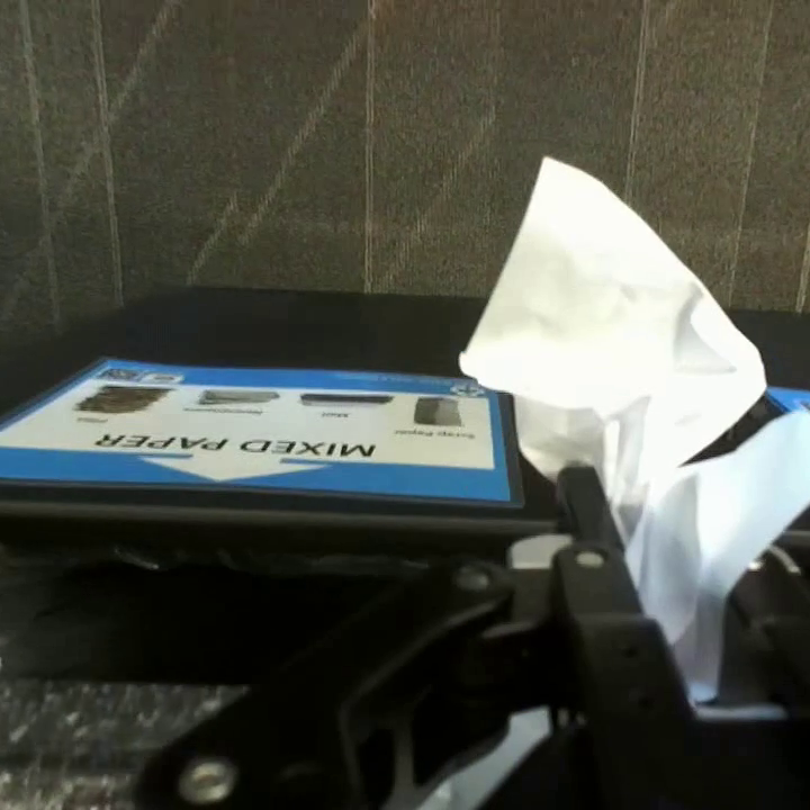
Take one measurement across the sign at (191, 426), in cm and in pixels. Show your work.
Actual size ≈ 27.9 cm
Endpoints: (11, 418), (504, 440)
Size in the image = √((504 − 11)² + (440 − 418)²) = 493 px
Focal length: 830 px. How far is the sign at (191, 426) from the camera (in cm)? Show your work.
Distance from the camera = focal length × actual size / size in the image = 830 × 27.9 / 493 = 47.0 cm
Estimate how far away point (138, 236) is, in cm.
99.2
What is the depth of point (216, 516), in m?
0.371
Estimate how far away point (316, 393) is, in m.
0.542
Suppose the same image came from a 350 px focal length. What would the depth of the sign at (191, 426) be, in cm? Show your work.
Distance from the camera = focal length × actual size / size in the image = 350 × 27.9 / 493 = 19.8 cm
